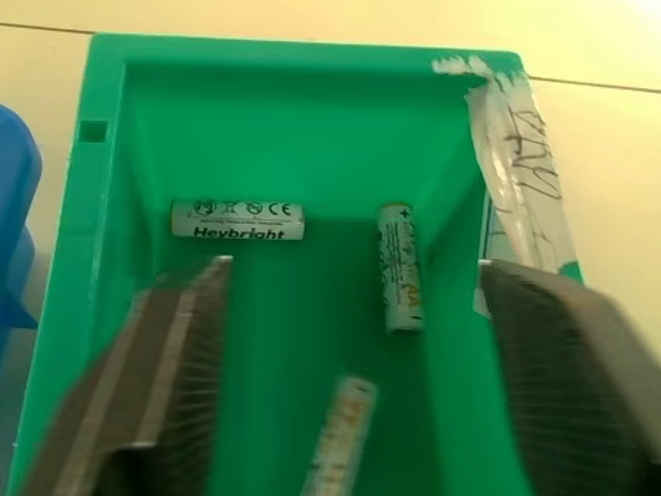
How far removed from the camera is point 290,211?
0.22 meters

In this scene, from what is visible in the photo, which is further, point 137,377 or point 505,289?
point 505,289

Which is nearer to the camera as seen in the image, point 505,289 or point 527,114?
point 505,289

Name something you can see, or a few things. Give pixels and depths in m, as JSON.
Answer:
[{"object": "green bin", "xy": [84, 330], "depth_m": 0.119}]

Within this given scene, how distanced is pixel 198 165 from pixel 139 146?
0.03 m

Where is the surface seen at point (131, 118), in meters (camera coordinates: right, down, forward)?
(-0.056, -0.037, 0.159)

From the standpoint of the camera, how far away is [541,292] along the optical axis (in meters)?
0.08

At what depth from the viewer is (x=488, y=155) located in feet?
0.52

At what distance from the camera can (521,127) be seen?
0.531ft

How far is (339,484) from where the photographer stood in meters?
0.18

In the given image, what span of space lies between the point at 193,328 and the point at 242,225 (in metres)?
0.15

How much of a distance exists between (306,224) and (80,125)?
0.352 ft

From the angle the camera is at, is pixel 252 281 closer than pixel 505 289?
No

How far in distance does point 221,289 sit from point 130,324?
2.8 cm

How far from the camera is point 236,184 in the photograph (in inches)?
8.28

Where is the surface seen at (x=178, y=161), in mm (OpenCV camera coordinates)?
(-51, -30, 193)

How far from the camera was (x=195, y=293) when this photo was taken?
75 millimetres

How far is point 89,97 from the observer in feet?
0.47
